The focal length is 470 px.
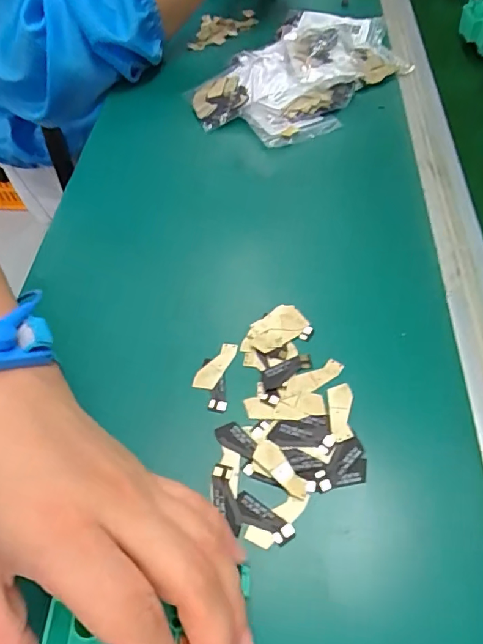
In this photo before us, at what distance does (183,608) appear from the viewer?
171 mm

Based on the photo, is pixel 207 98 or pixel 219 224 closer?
pixel 207 98

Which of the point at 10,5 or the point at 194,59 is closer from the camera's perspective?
the point at 10,5

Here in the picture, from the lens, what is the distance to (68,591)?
161 millimetres

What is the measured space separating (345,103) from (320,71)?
0.043 metres

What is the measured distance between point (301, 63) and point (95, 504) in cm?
47.5

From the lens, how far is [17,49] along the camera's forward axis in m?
0.498

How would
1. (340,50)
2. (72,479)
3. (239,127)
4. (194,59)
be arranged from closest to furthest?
1. (72,479)
2. (239,127)
3. (340,50)
4. (194,59)

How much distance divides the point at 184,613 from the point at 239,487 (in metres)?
0.093

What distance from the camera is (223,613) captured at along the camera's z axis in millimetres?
175

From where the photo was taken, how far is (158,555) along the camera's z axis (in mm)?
174

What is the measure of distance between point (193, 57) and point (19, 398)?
505 millimetres

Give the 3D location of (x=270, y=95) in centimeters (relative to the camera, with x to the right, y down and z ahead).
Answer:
(2.9, -22.8, 47.0)

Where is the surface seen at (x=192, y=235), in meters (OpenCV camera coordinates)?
(-0.065, -0.114, 0.622)

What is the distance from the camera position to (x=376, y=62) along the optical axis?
1.641ft

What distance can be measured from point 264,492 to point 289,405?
53 millimetres

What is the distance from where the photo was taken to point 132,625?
0.156m

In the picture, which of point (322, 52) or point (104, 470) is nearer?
point (104, 470)

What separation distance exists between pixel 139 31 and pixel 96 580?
1.756ft

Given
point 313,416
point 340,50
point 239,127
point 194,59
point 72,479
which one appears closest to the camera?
point 72,479

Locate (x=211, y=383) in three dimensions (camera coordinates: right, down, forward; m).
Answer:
(-0.019, 0.039, 0.298)

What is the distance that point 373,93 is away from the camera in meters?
0.477

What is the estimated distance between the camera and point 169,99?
1.599 feet
